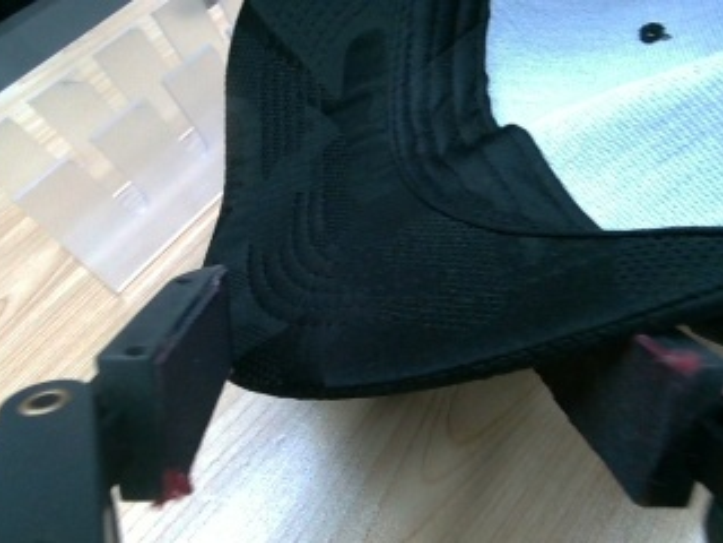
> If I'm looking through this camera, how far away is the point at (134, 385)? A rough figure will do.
3 inches
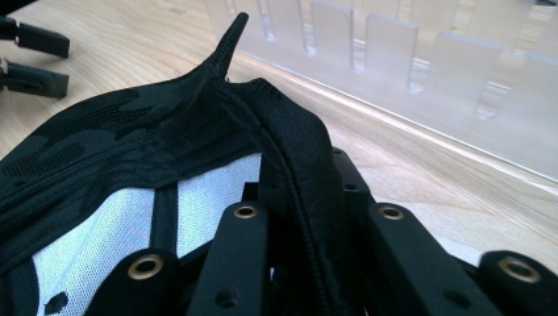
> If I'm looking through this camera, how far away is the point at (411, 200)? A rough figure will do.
6 inches
